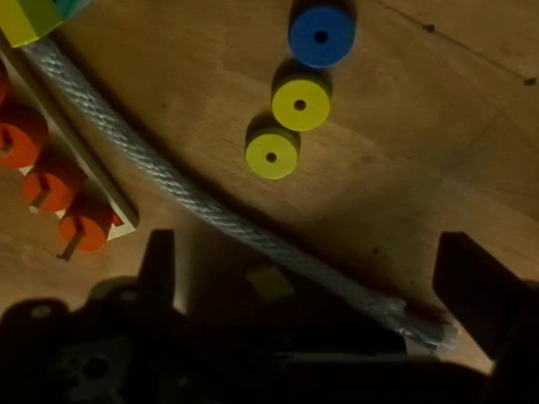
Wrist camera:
If the robot picked up the blue disc, which horizontal direction would it need to carry it to reach the yellow block at (x=22, y=8)?
=> left
Is the blue disc narrow enough to fit between fingers with a 2 centimeters opening?
=> no
